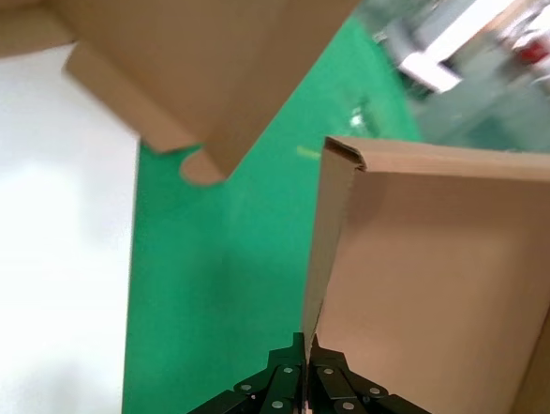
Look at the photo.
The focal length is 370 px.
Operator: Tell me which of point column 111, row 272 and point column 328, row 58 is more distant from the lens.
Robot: Point column 328, row 58
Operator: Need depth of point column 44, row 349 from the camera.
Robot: 25.6cm
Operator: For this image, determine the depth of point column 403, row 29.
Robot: 272.8cm
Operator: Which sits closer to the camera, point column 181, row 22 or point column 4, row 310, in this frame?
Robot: Point column 4, row 310
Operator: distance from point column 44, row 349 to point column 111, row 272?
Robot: 7.3cm
